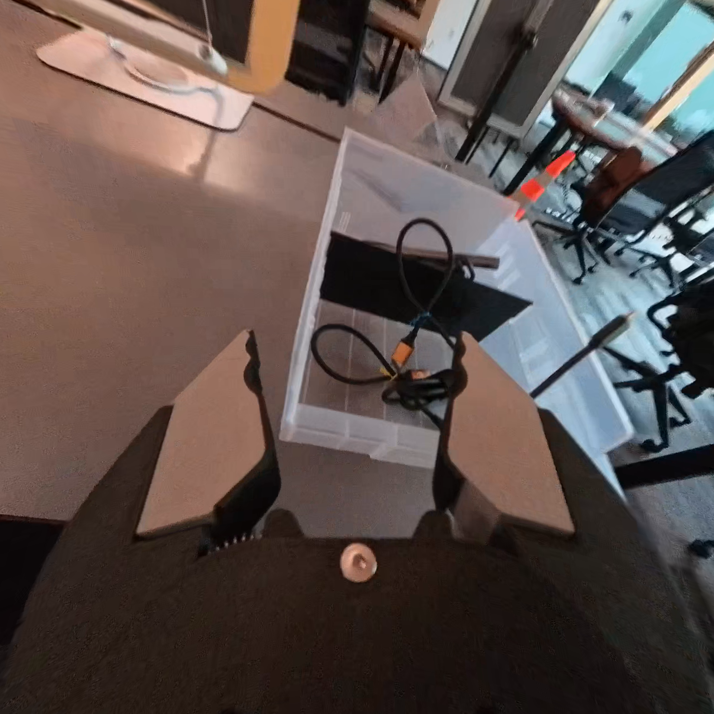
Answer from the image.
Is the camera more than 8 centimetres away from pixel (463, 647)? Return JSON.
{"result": false}

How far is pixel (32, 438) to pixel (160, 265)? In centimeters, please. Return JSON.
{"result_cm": 15.4}

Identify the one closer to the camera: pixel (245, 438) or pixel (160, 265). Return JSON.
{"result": "pixel (245, 438)"}

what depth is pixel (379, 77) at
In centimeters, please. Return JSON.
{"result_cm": 339.6}

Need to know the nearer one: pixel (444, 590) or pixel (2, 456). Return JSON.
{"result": "pixel (444, 590)"}

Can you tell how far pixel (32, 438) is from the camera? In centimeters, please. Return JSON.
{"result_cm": 16.9}

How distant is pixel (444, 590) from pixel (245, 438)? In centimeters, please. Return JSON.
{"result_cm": 5.4}

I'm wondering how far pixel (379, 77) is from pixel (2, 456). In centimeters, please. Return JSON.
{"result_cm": 458.4}

